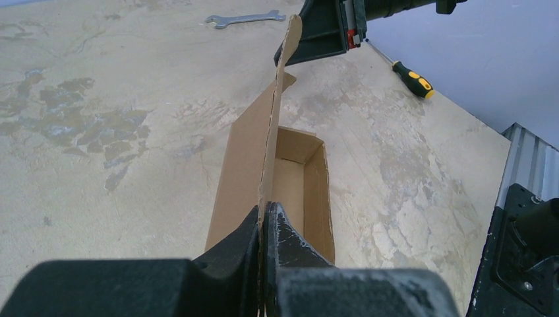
the spot at pixel (48, 226) range from camera (centimeters) ... 25.0
nearer of the spot at pixel (176, 178) and the spot at pixel (227, 252) ... spot at pixel (227, 252)
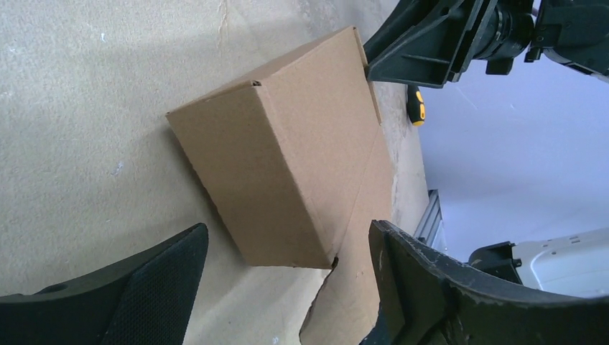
the spot at pixel (178, 213) range from camera (centimeters) ... 15.9
nearer of the spot at pixel (220, 142) and the spot at pixel (495, 302) ... spot at pixel (495, 302)
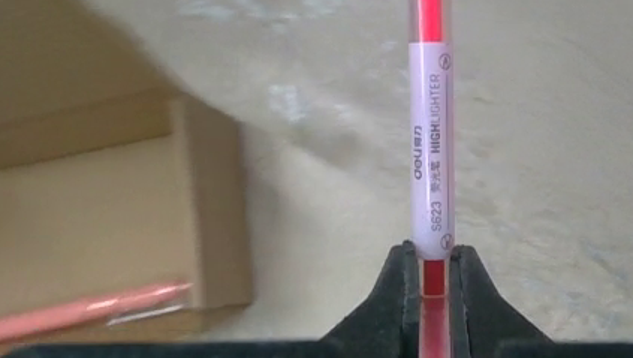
the spot at pixel (521, 295) range from camera (centimeters) ... 27.9
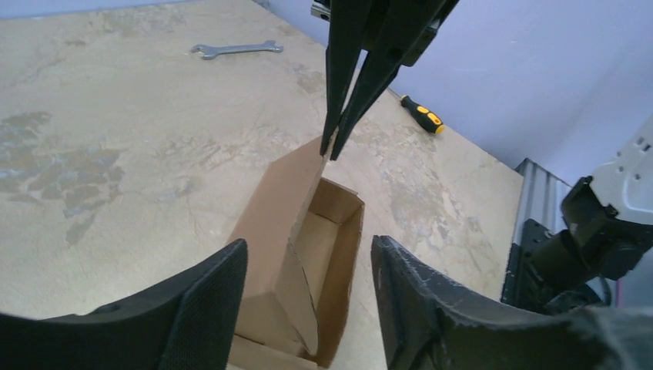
the spot at pixel (241, 183) range from camera (centimeters) ... 37.6
